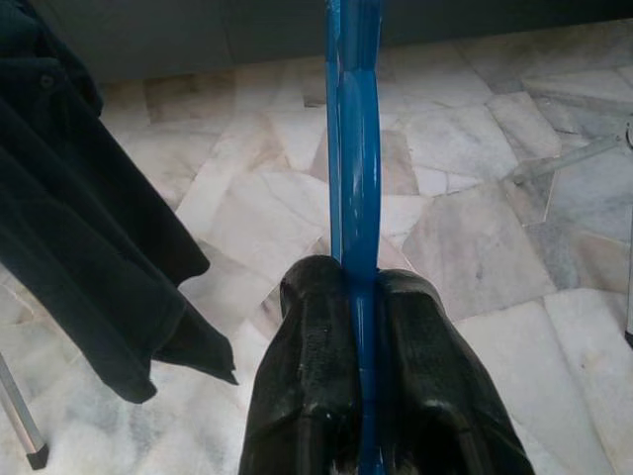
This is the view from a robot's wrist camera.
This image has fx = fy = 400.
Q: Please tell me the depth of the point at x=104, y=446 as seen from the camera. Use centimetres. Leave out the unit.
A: 72.5
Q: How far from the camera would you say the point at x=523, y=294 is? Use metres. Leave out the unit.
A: 0.825
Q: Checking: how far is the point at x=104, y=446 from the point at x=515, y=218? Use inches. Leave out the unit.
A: 38.5
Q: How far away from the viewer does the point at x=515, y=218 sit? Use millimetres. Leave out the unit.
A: 936
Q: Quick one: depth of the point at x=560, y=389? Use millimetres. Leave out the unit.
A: 712
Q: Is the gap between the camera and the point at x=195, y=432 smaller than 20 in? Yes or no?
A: no
